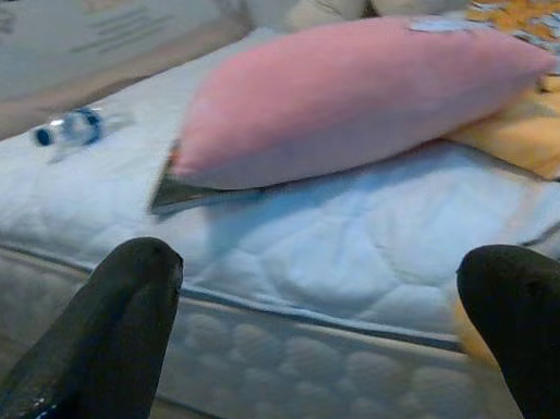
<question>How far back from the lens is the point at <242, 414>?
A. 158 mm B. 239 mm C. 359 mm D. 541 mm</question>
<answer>D</answer>
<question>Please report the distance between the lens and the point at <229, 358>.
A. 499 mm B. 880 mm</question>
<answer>A</answer>
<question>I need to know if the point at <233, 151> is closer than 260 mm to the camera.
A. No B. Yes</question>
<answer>A</answer>
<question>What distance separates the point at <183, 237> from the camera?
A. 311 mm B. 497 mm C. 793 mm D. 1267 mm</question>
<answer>B</answer>
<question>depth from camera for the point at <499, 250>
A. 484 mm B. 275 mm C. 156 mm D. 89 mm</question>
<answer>D</answer>
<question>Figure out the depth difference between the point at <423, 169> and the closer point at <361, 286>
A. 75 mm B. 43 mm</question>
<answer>A</answer>
